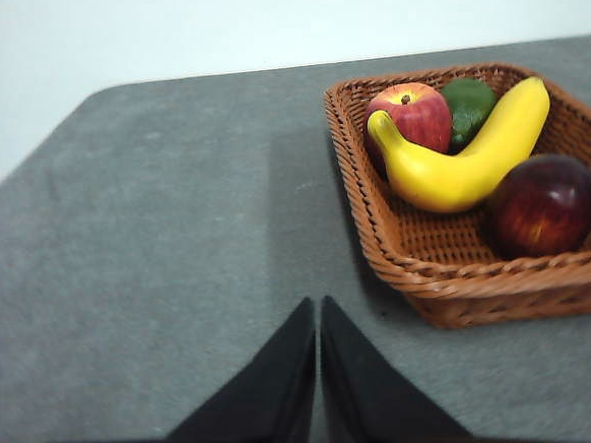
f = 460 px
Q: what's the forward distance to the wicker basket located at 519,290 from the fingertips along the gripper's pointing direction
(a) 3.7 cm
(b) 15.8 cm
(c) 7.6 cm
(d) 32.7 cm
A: (c) 7.6 cm
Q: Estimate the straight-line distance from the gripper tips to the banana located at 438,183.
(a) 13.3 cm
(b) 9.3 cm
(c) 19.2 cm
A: (c) 19.2 cm
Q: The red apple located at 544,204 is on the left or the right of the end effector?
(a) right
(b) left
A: (a) right
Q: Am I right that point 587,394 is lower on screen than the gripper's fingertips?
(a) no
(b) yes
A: (b) yes
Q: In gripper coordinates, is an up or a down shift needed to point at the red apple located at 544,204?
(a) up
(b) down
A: (b) down
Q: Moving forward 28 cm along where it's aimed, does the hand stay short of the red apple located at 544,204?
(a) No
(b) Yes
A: (a) No
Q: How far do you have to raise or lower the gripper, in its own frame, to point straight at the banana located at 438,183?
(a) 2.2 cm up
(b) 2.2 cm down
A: (b) 2.2 cm down
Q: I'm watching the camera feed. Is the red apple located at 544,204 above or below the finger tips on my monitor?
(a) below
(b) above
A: (b) above
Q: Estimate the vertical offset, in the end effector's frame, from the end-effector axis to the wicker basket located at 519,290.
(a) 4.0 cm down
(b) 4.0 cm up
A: (a) 4.0 cm down
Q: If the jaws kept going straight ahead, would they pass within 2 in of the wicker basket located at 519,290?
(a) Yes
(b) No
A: (b) No
